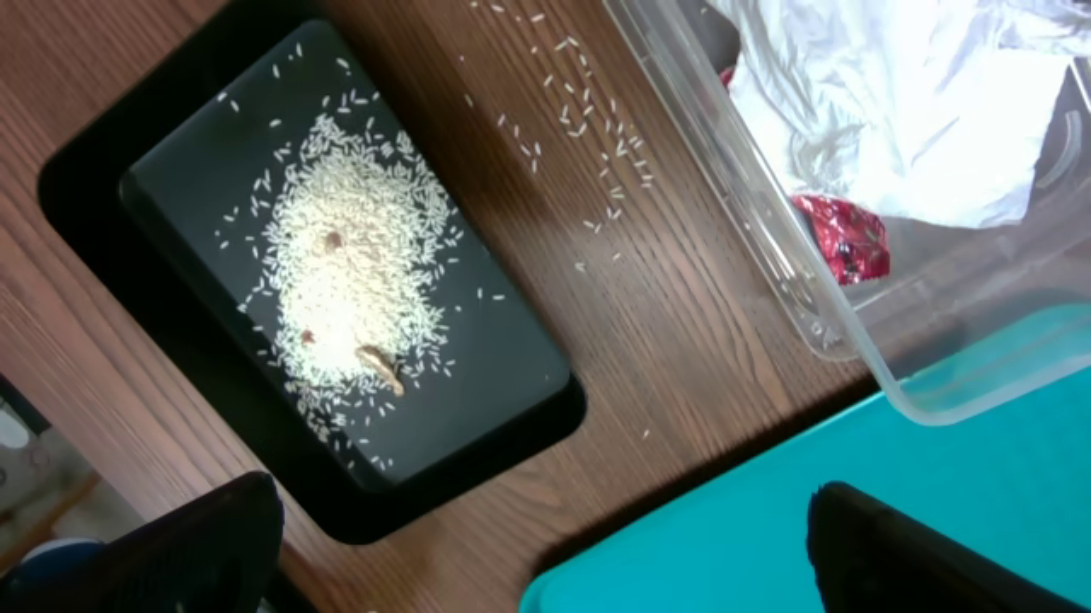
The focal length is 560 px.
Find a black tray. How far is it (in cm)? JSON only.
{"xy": [510, 401], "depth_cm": 34.5}
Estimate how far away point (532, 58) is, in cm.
28.7
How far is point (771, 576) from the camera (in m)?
0.37
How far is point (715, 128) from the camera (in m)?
0.28
